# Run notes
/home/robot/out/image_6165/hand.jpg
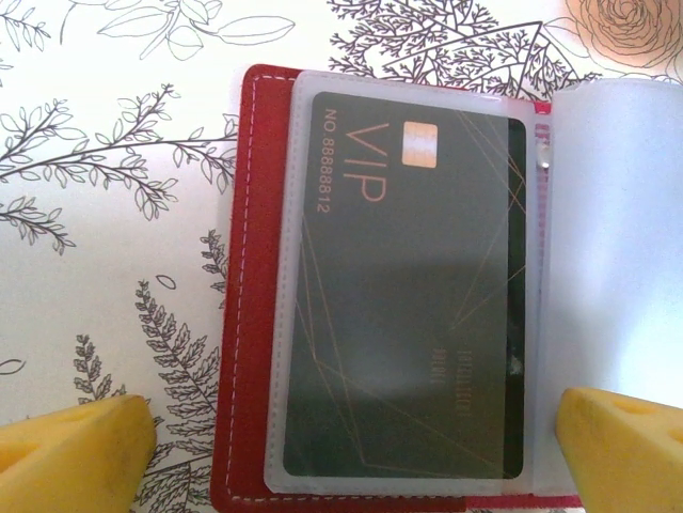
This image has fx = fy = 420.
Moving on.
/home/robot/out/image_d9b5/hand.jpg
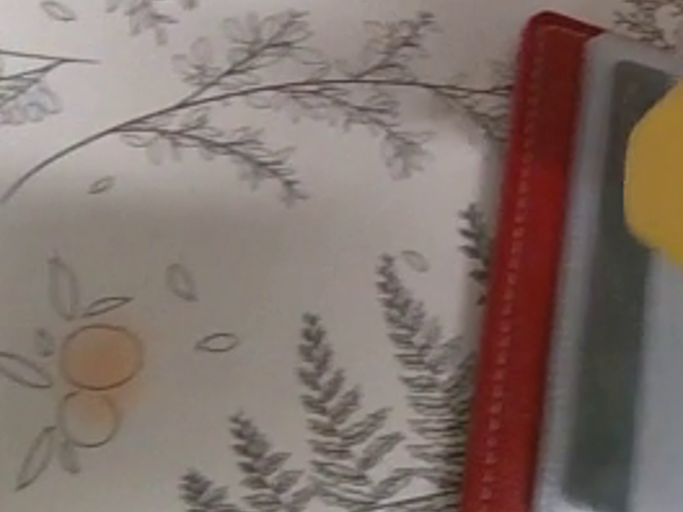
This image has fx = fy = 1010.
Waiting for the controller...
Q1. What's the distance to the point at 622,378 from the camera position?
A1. ~7.3 inches

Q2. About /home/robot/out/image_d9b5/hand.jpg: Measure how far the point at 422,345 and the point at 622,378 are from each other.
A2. ~1.5 inches

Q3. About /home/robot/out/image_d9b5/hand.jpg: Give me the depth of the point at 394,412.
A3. ~7.2 inches

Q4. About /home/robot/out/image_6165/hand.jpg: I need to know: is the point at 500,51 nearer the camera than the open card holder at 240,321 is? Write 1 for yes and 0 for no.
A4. 0

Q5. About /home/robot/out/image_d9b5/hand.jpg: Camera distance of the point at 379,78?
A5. ~7.7 inches

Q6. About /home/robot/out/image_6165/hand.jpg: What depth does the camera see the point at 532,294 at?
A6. ~4.1 inches

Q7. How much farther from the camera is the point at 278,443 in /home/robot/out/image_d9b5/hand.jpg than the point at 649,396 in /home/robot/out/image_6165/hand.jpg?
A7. 3.2 inches

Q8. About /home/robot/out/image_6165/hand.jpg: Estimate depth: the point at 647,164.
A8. ~4.1 inches

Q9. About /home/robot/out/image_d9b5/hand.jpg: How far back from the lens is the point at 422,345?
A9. ~7.4 inches

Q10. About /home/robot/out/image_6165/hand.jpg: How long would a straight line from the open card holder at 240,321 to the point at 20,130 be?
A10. ~2.8 inches

